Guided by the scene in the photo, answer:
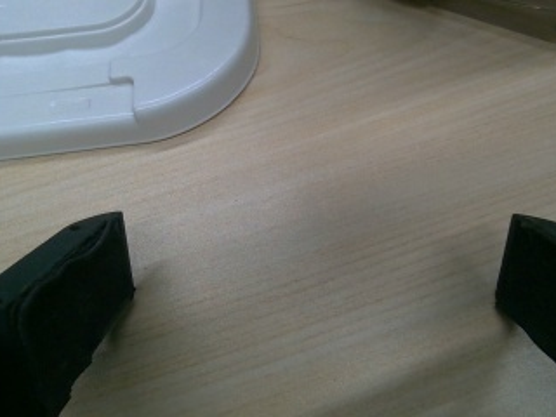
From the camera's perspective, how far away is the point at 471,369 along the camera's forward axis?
9.1 cm

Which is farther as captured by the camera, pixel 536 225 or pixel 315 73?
pixel 315 73

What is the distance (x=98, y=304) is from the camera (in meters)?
0.072

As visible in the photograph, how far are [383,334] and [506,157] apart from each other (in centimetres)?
6.9

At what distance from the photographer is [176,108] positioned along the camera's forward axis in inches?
4.52

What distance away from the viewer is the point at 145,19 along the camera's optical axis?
0.132 m

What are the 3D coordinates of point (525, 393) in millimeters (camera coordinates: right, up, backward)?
(59, -44, -89)

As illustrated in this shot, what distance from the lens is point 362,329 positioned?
0.096 metres

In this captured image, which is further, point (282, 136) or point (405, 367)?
point (282, 136)

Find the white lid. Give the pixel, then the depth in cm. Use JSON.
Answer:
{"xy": [86, 79], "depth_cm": 12.0}

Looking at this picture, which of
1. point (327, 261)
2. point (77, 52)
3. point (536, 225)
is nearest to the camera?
point (536, 225)

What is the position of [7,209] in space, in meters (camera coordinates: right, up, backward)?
(-0.080, 0.000, -0.111)

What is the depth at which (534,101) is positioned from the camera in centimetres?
12.6

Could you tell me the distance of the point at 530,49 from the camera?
13.6 centimetres

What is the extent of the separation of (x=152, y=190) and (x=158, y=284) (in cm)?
2.9

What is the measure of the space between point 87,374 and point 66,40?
0.345 ft

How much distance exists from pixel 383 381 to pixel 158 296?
0.060 meters

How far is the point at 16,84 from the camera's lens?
12.0 centimetres
